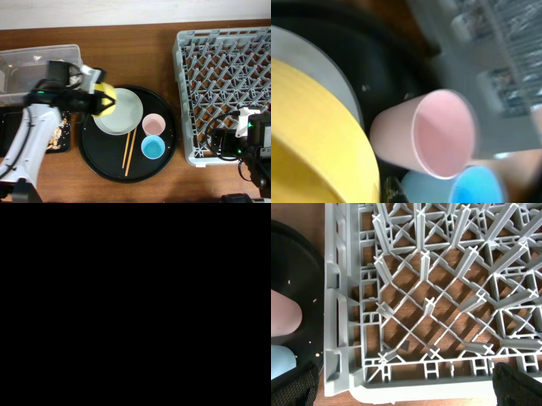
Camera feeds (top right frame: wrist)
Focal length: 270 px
How much more distant from the viewpoint is the point at (516,106) than the pink cup at pixel (436,133)? Measure in inches. Reply in plain English.
1.9 inches.

From this vantage point, how far off is the point at (463,23)? Measure in inches. Reply in plain English.
12.3 inches from the camera.

Is the point at (403,79) less than 8.6 inches away from where the picture was taken?
nope

Let me know the depth of the point at (516,83). Measure in inches. Reply in plain English.
That's 12.2 inches.

whats closer to the camera the point at (428,72) or the point at (450,160)
Reply in plain English.
The point at (450,160) is closest.

How far from the camera would you say the point at (388,175) is? Measure in inches. Reply in plain English.
About 11.6 inches from the camera.

